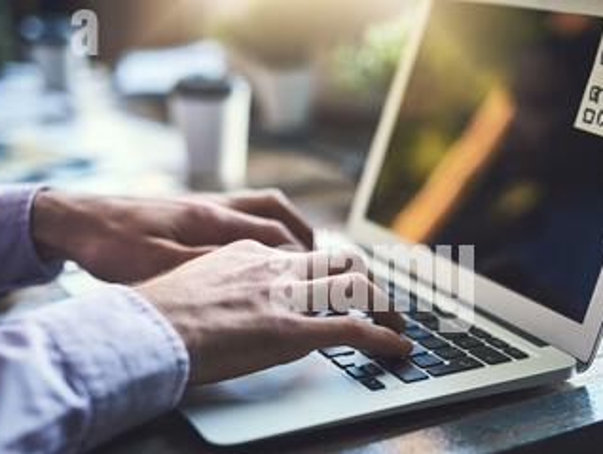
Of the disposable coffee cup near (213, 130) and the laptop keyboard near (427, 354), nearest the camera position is the laptop keyboard.
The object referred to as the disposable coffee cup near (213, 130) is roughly 11 cm long.
